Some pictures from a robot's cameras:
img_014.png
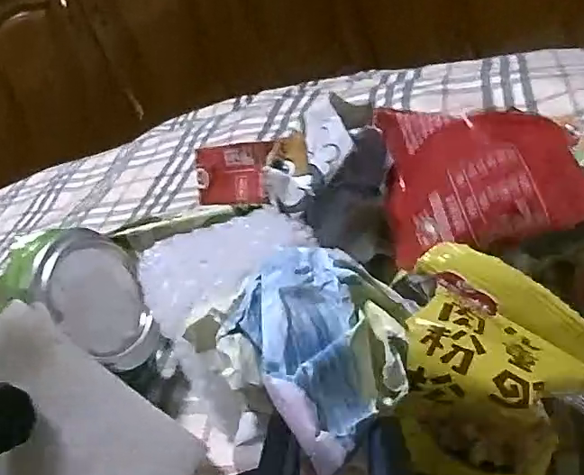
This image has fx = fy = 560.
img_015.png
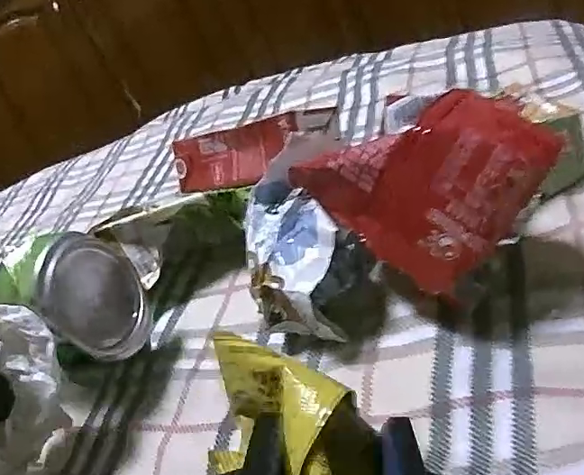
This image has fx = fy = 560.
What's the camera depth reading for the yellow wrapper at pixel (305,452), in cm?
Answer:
The yellow wrapper at pixel (305,452) sits about 10.9 centimeters away.
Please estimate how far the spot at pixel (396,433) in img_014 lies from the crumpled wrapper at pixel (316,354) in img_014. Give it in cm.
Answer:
They're about 2.4 centimeters apart.
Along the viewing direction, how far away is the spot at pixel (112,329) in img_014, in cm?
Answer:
It's 19.9 centimeters away.
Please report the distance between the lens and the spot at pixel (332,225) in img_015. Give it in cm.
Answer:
About 19.1 centimeters from the camera.
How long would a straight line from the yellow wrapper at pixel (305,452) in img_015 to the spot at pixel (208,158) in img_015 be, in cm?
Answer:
It comes to 21.5 centimeters.
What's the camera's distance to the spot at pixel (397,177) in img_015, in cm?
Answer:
I'd estimate 17.2 centimeters.
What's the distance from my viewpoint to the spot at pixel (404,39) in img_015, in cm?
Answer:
Somewhere near 138.0 centimeters.
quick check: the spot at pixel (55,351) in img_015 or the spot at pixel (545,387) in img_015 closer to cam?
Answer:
Going with the spot at pixel (545,387) in img_015.
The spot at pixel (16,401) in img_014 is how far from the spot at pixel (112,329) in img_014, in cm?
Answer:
They're about 6.0 centimeters apart.
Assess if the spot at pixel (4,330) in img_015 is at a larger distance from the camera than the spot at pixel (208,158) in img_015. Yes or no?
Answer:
No
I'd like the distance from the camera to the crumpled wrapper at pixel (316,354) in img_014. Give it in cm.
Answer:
It's 11.7 centimeters away.
